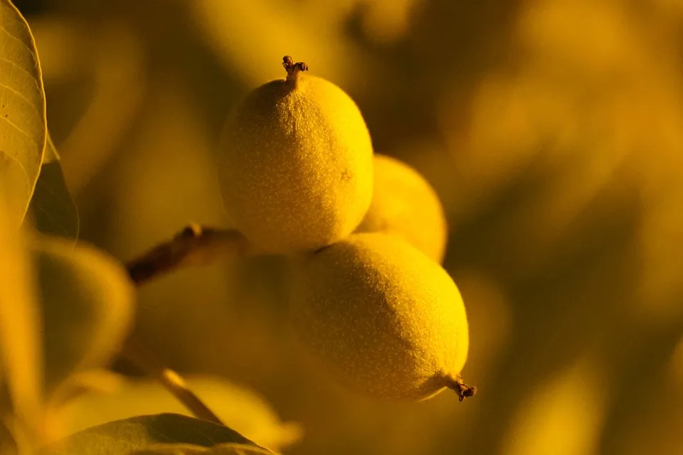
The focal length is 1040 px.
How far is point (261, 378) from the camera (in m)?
0.361
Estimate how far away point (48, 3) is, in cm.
34.5
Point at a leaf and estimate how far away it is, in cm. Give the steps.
Position in the image: (80, 307)
Endpoints: (77, 244), (82, 371)
Size in pixels = sqrt((82 - 77)^2 + (371 - 244)^2) = 127 px
Real size: about 2.6 cm
Distance from the camera = focal length * real size / size in pixels = 1040 * 2.6 / 127 = 21.3 cm
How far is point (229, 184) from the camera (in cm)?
25.1
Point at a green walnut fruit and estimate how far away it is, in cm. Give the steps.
Position in the image: (295, 163)
Endpoints: (291, 252), (299, 62)
Size in pixels = sqrt((299 - 291)^2 + (252 - 62)^2) = 190 px
Real size: about 4.5 cm
Distance from the camera = focal length * real size / size in pixels = 1040 * 4.5 / 190 = 24.6 cm
